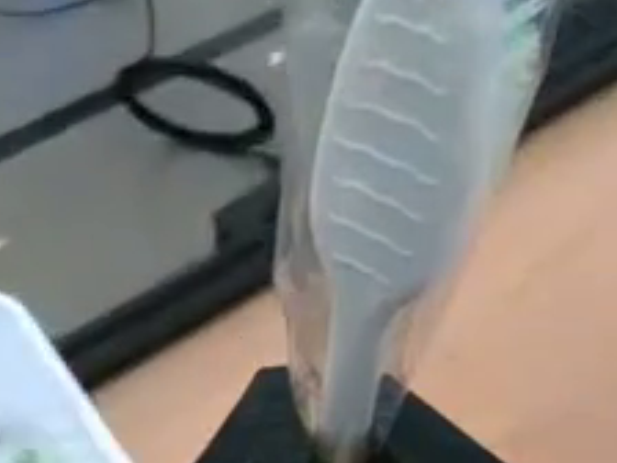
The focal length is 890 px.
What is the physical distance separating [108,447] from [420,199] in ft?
0.649

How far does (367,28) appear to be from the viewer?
2.93 inches

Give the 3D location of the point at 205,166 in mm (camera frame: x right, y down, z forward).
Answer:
(-196, -121, 1666)

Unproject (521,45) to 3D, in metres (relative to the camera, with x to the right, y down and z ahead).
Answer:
(0.017, -0.015, 0.075)

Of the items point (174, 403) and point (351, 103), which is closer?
point (351, 103)

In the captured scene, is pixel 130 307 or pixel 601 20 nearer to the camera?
pixel 130 307

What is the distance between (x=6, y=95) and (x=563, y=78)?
61.68 inches

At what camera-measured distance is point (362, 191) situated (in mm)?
79

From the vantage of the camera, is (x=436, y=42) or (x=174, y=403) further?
(x=174, y=403)

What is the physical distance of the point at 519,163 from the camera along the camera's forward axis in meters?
0.447

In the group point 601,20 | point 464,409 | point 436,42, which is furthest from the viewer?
point 601,20

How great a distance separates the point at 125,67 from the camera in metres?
1.696

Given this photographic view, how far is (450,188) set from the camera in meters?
0.077

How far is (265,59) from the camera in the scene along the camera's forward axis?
188.4cm

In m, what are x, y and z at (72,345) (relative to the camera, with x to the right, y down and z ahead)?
(-0.096, 0.046, 0.355)

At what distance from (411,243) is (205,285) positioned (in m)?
0.306

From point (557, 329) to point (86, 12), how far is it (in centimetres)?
182.3

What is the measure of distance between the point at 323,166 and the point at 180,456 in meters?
0.286

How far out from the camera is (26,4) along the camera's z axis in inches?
80.50

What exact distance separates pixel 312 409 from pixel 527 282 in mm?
323

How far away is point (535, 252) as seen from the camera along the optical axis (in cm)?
40.9

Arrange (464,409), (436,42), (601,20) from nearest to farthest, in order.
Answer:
(436,42)
(464,409)
(601,20)

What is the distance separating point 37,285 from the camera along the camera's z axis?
58.47 inches
